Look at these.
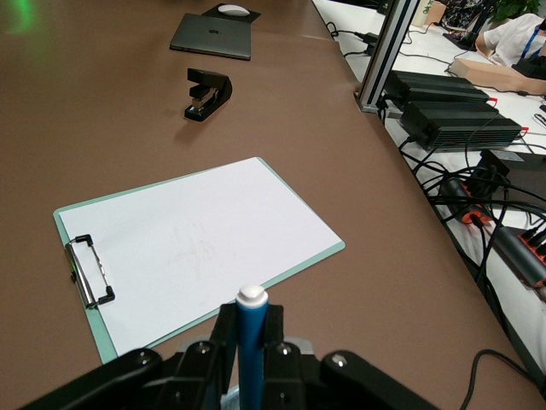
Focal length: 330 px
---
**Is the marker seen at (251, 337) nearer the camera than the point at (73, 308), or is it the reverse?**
The marker seen at (251, 337).

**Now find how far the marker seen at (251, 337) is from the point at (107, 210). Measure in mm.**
About 344 mm.

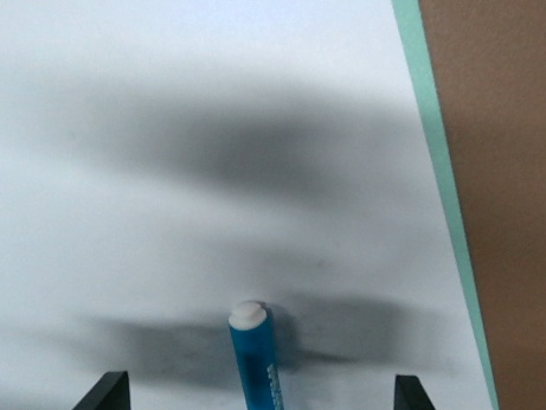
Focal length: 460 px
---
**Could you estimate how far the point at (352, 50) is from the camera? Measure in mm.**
About 163 mm.

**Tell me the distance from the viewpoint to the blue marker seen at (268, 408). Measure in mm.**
About 184 mm.

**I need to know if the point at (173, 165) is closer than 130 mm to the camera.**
Nope.

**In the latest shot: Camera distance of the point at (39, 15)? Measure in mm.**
About 165 mm.

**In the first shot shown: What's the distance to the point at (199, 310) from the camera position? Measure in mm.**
About 344 mm.

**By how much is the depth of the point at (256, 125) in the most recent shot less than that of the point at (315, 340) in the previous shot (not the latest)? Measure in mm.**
173 mm.

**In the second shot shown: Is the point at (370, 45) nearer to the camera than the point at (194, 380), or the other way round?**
The point at (370, 45).

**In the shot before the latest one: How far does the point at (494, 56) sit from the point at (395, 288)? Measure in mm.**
About 1734 mm.

